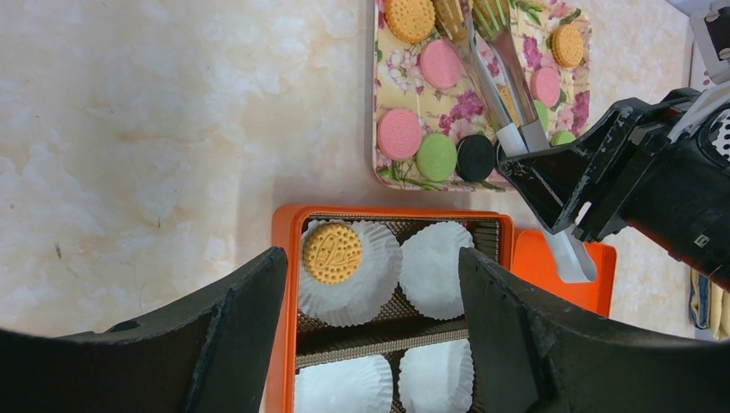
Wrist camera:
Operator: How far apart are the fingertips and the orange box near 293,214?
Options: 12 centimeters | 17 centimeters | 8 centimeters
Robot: 12 centimeters
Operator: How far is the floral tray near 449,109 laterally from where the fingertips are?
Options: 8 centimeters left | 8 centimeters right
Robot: 8 centimeters right
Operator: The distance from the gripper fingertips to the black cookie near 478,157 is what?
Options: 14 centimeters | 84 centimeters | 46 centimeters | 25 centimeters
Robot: 25 centimeters
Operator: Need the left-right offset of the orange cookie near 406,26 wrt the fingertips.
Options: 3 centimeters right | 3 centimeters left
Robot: 3 centimeters right
